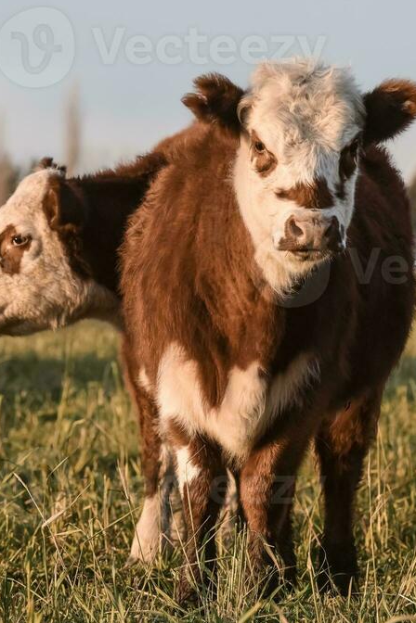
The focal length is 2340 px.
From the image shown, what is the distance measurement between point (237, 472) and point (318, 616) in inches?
85.3

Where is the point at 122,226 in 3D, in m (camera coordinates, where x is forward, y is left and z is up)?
(12.94, 0.47, 0.47)

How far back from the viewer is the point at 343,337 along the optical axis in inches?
385

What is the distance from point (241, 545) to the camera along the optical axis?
28.4ft

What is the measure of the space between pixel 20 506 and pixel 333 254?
11.0 ft

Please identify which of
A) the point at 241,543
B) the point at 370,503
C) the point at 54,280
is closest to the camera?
the point at 241,543

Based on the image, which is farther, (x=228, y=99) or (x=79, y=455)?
(x=79, y=455)

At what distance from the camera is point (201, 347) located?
30.4 feet

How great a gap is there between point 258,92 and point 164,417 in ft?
4.58

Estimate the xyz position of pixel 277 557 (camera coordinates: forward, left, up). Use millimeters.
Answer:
(9076, -268, -953)

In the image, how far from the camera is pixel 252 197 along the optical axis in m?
9.14

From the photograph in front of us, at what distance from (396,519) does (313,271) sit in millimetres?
2286

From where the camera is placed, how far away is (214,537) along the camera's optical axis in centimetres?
940

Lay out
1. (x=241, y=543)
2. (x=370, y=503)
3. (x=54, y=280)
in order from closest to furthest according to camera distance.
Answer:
(x=241, y=543) → (x=370, y=503) → (x=54, y=280)

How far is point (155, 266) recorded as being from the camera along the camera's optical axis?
9936mm

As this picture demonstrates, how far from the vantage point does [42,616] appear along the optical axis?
24.8ft

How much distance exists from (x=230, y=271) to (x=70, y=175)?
188 inches

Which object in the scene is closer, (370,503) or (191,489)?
(191,489)

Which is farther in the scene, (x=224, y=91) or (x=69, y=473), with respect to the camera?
(x=69, y=473)

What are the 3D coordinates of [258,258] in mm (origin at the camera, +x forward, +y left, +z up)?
(9146, -198, 208)

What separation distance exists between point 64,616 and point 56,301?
535 cm

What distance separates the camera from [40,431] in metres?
15.0

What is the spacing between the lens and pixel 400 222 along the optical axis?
1214 centimetres
